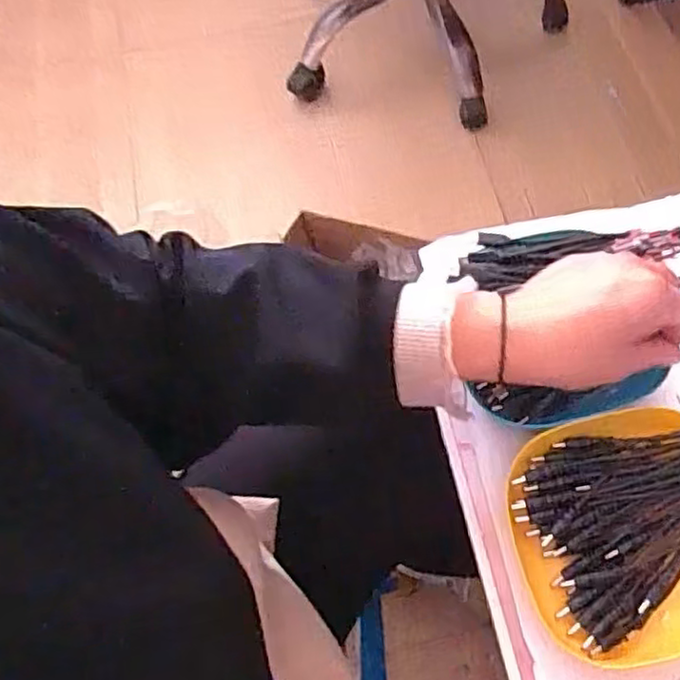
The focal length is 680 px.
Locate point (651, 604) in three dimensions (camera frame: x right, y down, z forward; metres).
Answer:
(0.178, 0.152, 0.349)

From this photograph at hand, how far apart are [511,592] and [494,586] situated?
13 millimetres

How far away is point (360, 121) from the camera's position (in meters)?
1.394

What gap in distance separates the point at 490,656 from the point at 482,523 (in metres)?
0.499

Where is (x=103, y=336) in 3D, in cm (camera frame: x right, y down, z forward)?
(-10.0, 0.0, 33.8)

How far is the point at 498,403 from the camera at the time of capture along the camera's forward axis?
1.350 ft

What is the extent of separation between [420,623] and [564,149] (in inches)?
38.57

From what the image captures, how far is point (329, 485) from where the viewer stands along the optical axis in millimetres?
616

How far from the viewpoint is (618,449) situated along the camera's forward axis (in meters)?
0.379

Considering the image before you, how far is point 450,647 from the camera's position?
0.829 metres

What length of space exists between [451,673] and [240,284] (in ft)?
2.147

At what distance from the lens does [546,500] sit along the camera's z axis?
1.220ft

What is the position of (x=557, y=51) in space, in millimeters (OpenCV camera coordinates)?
(426, -550, 1260)

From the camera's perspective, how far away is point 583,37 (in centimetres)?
122.4

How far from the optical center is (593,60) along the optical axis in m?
1.228

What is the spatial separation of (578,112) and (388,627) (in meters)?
1.017

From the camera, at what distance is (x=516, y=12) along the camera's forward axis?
49.82 inches
